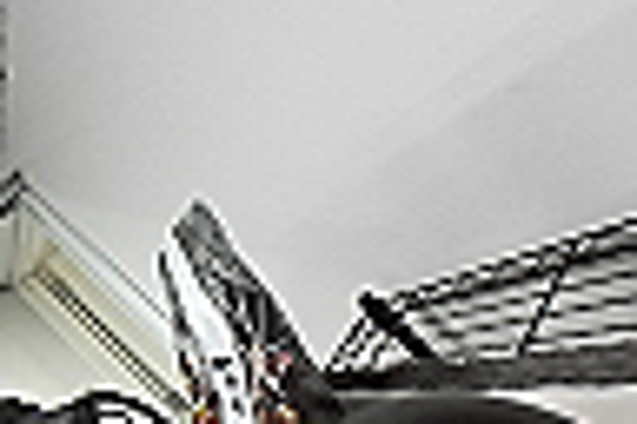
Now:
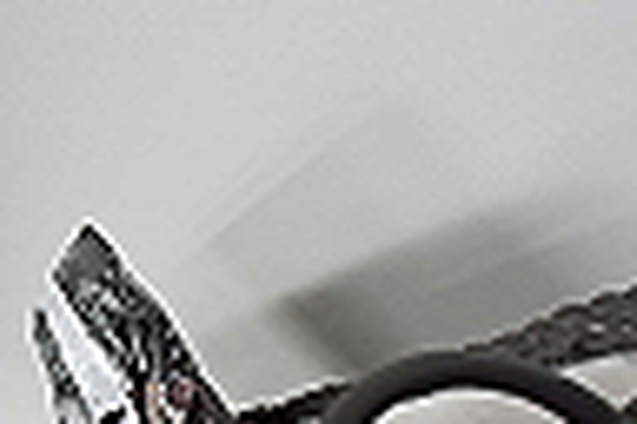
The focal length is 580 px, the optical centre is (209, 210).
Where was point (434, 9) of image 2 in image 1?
out of view
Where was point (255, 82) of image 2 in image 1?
out of view
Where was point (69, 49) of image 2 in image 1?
out of view
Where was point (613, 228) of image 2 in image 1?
out of view
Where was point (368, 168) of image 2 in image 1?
out of view
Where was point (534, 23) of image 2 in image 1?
out of view
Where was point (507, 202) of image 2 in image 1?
out of view
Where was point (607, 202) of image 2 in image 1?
out of view
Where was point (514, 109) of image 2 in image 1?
out of view
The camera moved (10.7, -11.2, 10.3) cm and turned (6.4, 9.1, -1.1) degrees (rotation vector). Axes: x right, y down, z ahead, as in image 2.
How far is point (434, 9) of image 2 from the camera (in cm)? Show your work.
In image 1: out of view, so can't triangulate
Estimated depth ≈ 29.3 cm
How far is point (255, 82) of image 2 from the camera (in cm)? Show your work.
In image 1: out of view, so can't triangulate
Estimated depth ≈ 38.3 cm
